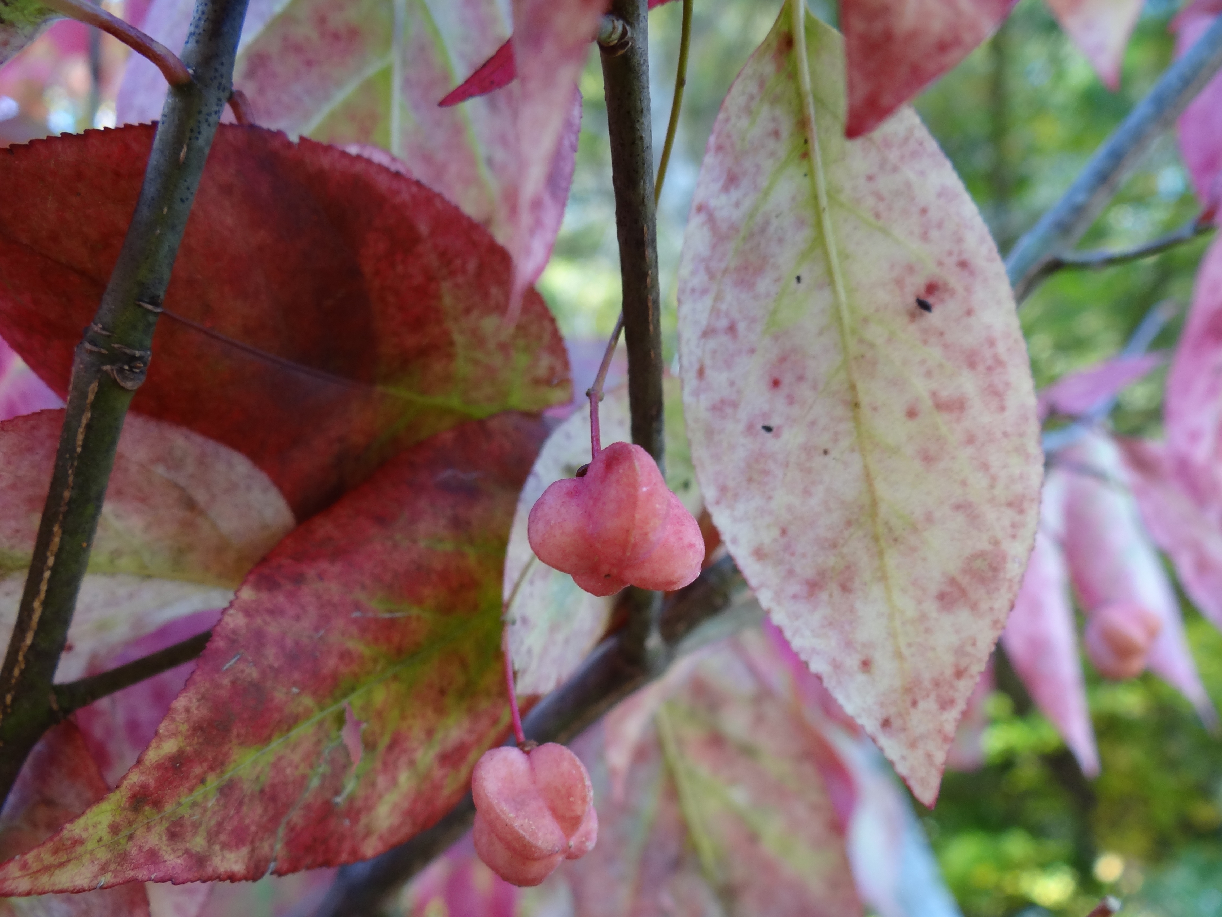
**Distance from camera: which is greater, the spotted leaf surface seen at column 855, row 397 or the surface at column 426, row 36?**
The surface at column 426, row 36 is farther.

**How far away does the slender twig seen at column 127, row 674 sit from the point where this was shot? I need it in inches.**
Estimated at 4.3 in.

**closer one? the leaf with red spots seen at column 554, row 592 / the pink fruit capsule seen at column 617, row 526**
The pink fruit capsule sits closer.

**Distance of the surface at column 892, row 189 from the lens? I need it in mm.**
About 100 mm.

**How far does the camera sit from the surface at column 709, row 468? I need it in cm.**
I'd estimate 10.0 cm.

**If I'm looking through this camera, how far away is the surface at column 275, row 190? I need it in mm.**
Depth: 102 mm.

